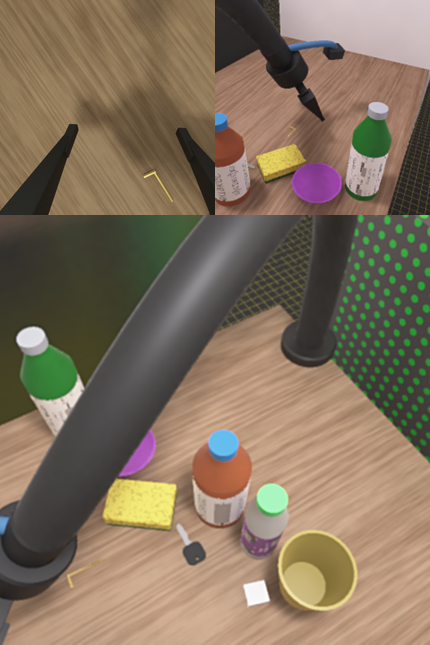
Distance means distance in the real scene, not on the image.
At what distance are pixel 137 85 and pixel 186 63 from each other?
6.2 centimetres

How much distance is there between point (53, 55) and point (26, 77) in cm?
5.6

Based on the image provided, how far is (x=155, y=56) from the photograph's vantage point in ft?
0.50

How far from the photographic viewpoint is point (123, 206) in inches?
7.19

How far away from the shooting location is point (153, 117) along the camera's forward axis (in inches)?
6.28

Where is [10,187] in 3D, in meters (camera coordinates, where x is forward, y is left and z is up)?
(0.234, 0.166, -0.138)

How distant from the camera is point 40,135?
20.7 cm

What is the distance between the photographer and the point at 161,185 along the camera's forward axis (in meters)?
0.16

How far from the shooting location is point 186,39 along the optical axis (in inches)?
5.57

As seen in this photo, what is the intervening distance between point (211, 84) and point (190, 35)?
0.06 meters

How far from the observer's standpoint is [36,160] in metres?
0.21

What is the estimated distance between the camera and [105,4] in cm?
16.2

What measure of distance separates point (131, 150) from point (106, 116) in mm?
58

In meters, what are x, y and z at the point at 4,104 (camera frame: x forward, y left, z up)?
(0.219, 0.164, 0.005)

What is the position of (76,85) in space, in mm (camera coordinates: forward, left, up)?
(183, 43, 30)

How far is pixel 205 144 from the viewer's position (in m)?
0.15
